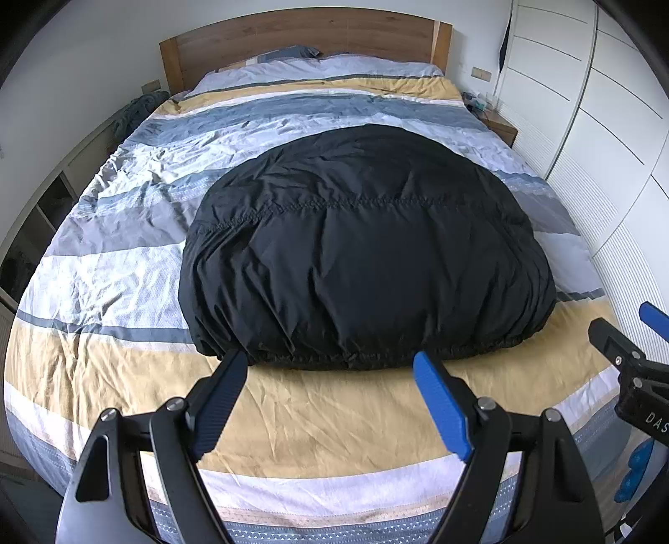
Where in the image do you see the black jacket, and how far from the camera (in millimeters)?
[363, 251], 250 millimeters

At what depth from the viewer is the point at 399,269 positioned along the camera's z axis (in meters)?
0.244

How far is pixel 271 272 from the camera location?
26.0 centimetres

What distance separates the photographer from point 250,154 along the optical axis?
24.04 inches

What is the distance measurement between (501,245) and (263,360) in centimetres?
31.5

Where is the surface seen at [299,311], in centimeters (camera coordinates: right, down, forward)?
(-3.1, 3.0, 24.6)

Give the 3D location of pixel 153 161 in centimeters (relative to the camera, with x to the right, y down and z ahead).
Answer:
(-59.6, -39.8, 63.1)

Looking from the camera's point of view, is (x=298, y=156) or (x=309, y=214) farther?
(x=298, y=156)

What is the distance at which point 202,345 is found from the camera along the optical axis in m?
0.262

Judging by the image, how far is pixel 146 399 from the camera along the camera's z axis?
0.862ft

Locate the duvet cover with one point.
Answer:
(104, 275)

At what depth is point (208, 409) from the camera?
70 mm

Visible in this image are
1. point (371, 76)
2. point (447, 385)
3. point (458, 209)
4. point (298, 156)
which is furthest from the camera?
point (371, 76)

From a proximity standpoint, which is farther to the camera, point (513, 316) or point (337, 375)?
point (337, 375)

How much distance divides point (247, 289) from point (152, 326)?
0.220 meters

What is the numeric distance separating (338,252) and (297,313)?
0.071 m

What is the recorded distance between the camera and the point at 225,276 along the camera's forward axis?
259 mm

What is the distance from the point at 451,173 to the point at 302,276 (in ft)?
0.897

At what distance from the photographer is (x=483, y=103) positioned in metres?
1.210
